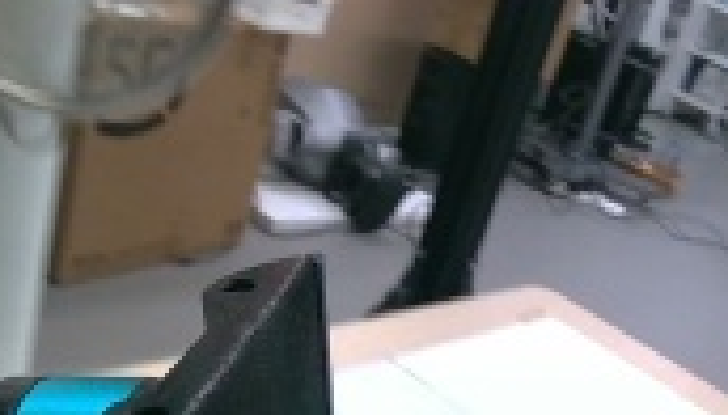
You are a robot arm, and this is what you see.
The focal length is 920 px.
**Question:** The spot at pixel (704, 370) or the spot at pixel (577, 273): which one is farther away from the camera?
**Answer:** The spot at pixel (577, 273).

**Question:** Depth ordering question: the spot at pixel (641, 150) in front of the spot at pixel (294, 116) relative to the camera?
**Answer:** No.

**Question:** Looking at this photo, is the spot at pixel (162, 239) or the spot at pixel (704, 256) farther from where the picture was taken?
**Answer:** The spot at pixel (704, 256).

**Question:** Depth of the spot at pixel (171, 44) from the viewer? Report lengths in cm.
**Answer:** Roughly 24 cm.

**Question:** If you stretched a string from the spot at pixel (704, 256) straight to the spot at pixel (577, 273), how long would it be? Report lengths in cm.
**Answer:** Roughly 93 cm.

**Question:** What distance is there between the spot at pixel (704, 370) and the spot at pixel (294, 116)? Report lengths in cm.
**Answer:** Roughly 135 cm.

